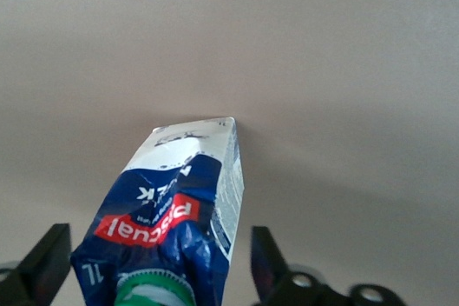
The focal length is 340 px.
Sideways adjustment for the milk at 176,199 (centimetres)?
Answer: right: 0.6cm
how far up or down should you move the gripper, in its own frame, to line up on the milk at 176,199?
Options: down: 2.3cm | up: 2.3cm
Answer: up: 2.3cm
